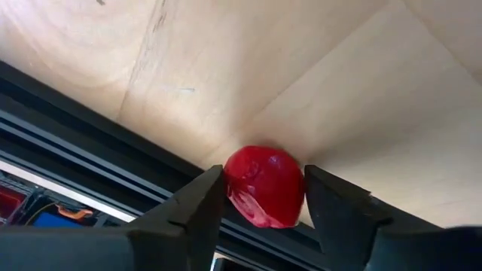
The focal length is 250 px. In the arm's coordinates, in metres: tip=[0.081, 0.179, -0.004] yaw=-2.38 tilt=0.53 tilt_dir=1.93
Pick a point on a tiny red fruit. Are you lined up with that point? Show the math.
Tiny red fruit: pixel (263, 185)
Spot straight below the gripper: (265, 180)
Error right in the image ≈ 0.000 m
Error up in the image ≈ 0.008 m (measured in the arm's xy plane; from this camera angle, the point appears below the landing spot)
Image right, in the arm's axes = (cos(yaw), sin(yaw)) = (cos(-2.38), sin(-2.38)) = (-0.724, -0.690)
Image up, in the arm's axes = (-sin(yaw), cos(yaw)) = (0.690, -0.724)
Move = error right * image right + error up * image up = 0.000 * (-0.724, -0.690) + 0.008 * (0.690, -0.724) = (0.006, -0.006) m
Target = tip + move = (0.081, 0.179) + (0.006, -0.006) = (0.087, 0.173) m
Distance to move = sqrt(0.006^2 + (-0.006)^2) = 0.008 m
Lined up (within 0.02 m)? 0.008 < 0.02, so yes
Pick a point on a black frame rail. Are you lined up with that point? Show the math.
Black frame rail: pixel (91, 143)
Spot straight below the gripper: (265, 180)
Error right in the image ≈ -0.084 m
Error up in the image ≈ 0.008 m
Image right, in the arm's axes = (cos(yaw), sin(yaw)) = (cos(-2.38), sin(-2.38)) = (-0.724, -0.690)
Image up, in the arm's axes = (-sin(yaw), cos(yaw)) = (0.690, -0.724)
Move = error right * image right + error up * image up = -0.084 * (-0.724, -0.690) + 0.008 * (0.690, -0.724) = (0.066, 0.052) m
Target = tip + move = (0.081, 0.179) + (0.066, 0.052) = (0.147, 0.231) m
Distance to move = sqrt(0.066^2 + 0.052^2) = 0.084 m
Lined up (within 0.02 m)? 0.084 >= 0.02, so no
